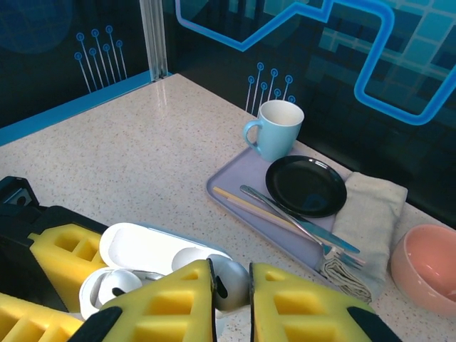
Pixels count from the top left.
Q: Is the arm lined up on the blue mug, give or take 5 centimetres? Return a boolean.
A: false
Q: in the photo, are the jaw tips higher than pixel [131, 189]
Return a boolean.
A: false
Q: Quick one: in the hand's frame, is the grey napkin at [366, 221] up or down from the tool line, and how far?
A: down: 20.5 centimetres
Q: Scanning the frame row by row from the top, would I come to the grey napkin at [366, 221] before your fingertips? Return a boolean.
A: true
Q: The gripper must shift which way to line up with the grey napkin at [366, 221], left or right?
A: right
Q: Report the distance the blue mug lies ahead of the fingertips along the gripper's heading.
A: around 41.9 centimetres
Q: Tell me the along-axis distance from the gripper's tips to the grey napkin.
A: around 31.5 centimetres
